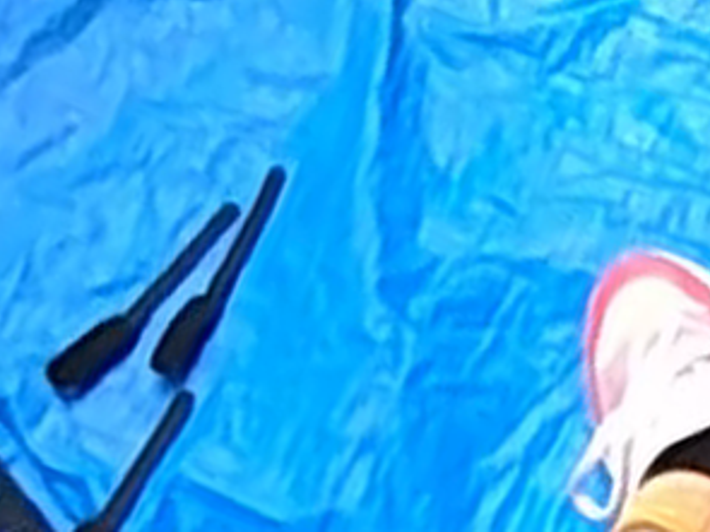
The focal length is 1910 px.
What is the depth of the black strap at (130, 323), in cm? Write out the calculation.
Edges: (49, 384), (238, 213)
True size ≈ 13.9 cm
Size in the image = √((238 - 49)² + (384 - 213)²) = 255 px
Distance from the camera = focal length × true size / size in the image = 1910 × 13.9 / 255 = 104.1 cm
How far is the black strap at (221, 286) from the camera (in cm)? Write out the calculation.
Edges: (279, 166), (164, 379)
True size ≈ 13.2 cm
Size in the image = √((279 - 164)² + (379 - 166)²) = 242 px
Distance from the camera = focal length × true size / size in the image = 1910 × 13.2 / 242 = 104.2 cm
